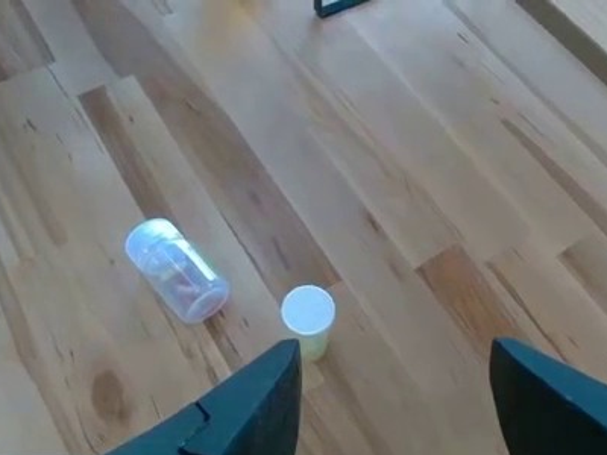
Judging by eye, the white cap at x=308, y=302 is 246 millimetres from the camera.
The off-center distance of the white cap at x=308, y=302 from the gripper centerline is 35 millimetres to the left.
